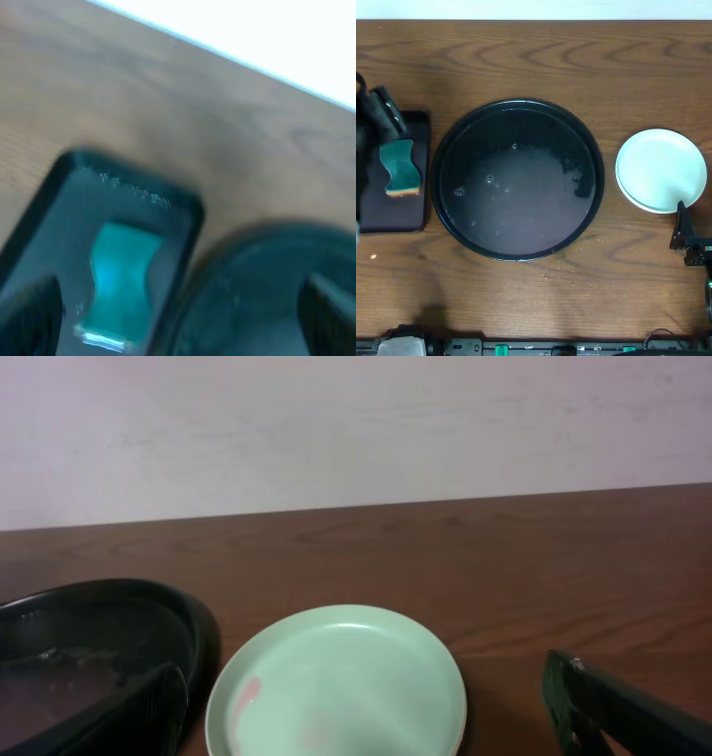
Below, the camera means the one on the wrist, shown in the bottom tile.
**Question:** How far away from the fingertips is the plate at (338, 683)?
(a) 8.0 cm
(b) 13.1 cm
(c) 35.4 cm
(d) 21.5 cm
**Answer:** d

